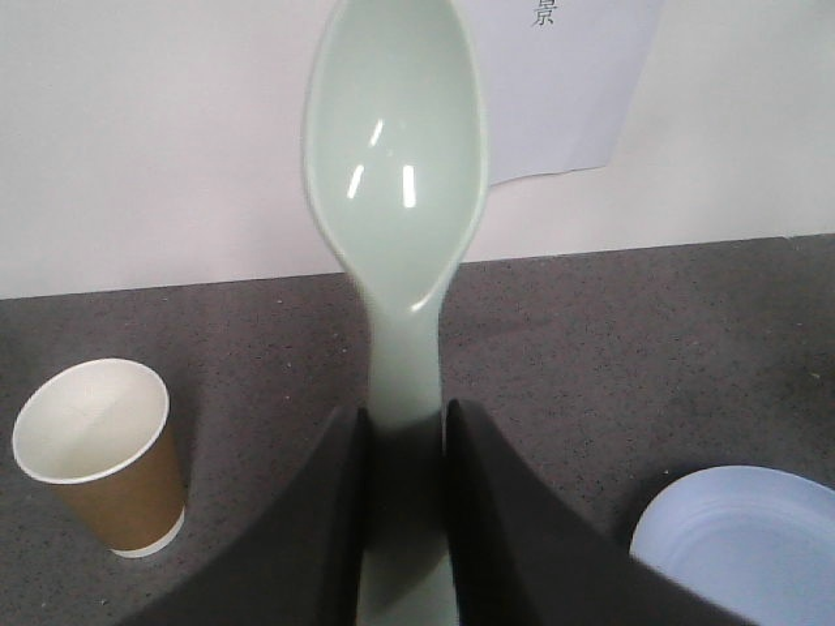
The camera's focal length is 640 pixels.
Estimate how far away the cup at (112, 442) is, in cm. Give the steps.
Actual size ≈ 13.3 cm
Edge pixels: (46, 383), (184, 507)
Size in the image = √((184 - 46)² + (507 - 383)²) = 186 px
Distance from the camera = focal length · actual size / size in the image = 640 · 13.3 / 186 = 45.8 cm
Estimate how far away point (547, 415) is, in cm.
56.1
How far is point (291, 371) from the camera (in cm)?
58.7
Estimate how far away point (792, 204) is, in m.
0.703
